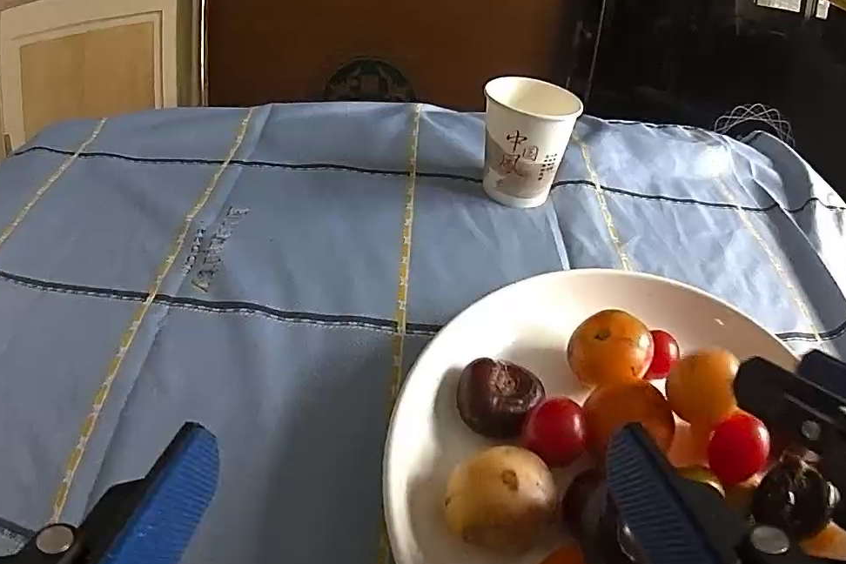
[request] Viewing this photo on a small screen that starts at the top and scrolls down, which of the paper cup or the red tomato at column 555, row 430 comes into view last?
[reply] The red tomato.
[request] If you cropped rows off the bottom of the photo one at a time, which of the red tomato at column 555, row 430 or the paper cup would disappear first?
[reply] The red tomato.
